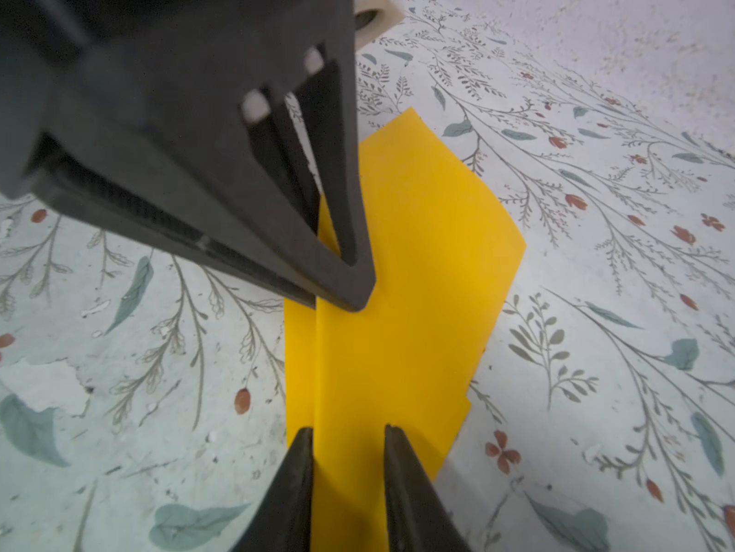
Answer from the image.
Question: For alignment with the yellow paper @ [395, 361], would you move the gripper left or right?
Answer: Right.

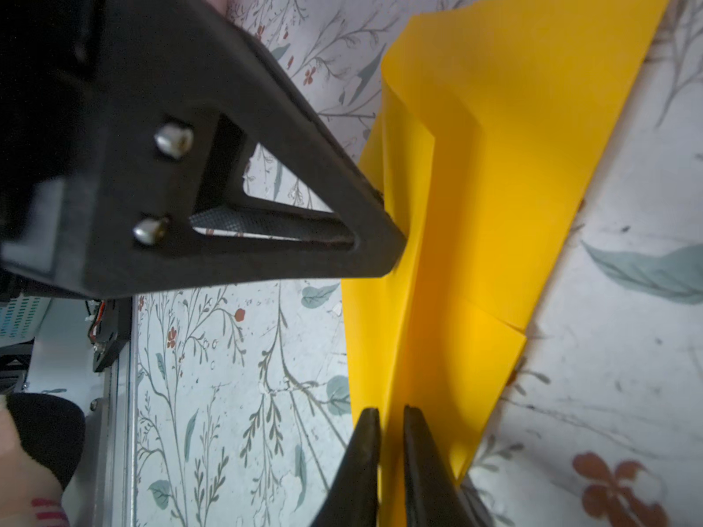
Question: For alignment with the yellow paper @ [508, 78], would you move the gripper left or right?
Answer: Right.

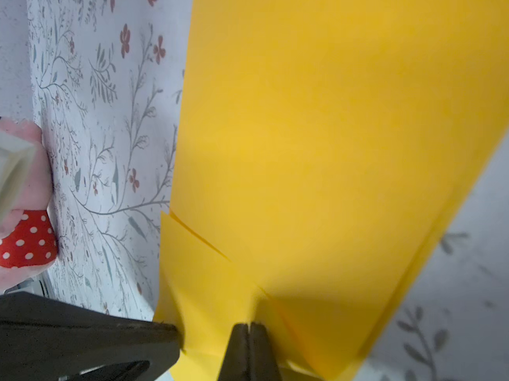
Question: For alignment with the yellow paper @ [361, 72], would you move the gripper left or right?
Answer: Right.

